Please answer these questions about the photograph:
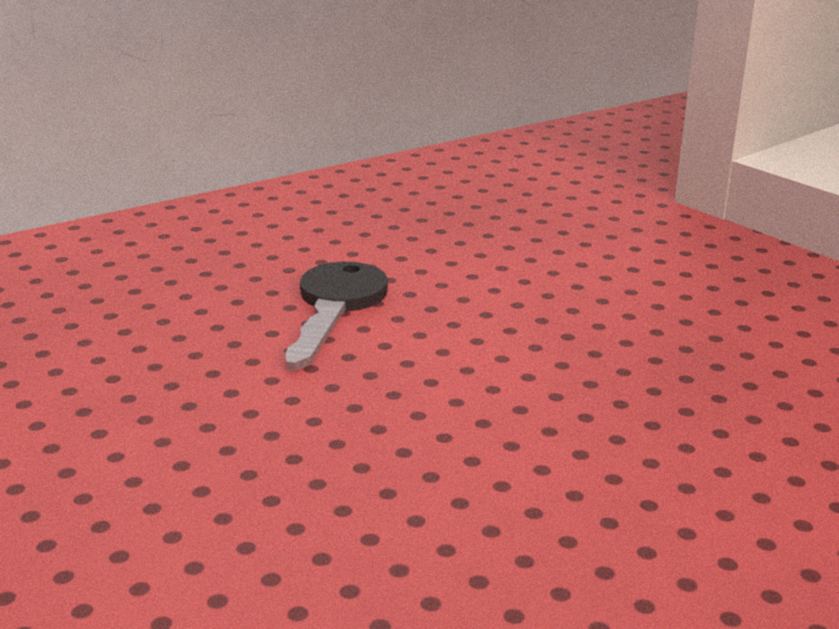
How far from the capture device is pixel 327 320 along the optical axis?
231 millimetres

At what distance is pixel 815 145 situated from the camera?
291 millimetres

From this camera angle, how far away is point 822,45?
0.942ft

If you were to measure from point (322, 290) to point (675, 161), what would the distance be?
13.3 cm

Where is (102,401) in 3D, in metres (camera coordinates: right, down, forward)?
(-0.059, 0.016, 0.207)

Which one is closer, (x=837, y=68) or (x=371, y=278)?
(x=371, y=278)

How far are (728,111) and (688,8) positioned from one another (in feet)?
1.358

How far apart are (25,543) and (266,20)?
38.3cm

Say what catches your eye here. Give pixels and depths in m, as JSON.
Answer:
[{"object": "key", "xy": [331, 302], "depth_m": 0.238}]

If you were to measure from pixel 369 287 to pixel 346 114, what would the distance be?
329 mm

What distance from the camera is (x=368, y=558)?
168 mm

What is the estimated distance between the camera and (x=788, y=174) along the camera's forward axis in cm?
27.2

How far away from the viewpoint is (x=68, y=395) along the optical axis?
0.209m

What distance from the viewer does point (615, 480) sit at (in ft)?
0.611

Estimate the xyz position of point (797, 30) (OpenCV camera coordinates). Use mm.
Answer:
(94, -71, 277)

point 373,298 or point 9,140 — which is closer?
point 373,298

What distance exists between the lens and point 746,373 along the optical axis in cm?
21.8

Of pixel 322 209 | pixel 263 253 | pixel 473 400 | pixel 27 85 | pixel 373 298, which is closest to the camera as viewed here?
pixel 473 400
